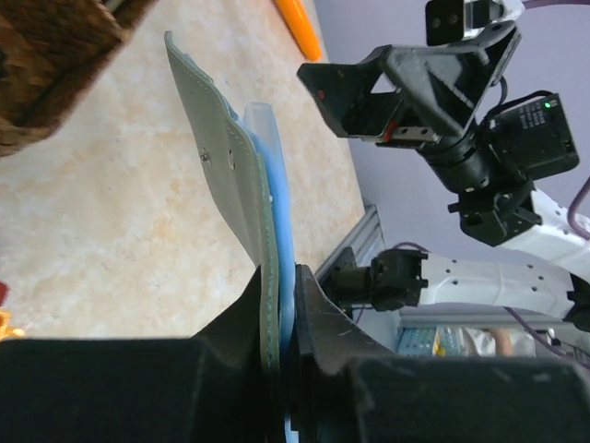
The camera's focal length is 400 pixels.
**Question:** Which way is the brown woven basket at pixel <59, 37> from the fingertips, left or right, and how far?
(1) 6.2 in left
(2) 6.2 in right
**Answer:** 1

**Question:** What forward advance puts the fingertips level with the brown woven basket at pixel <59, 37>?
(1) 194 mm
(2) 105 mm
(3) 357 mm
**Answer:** 1

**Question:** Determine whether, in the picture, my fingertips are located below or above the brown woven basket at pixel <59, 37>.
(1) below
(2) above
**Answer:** 1

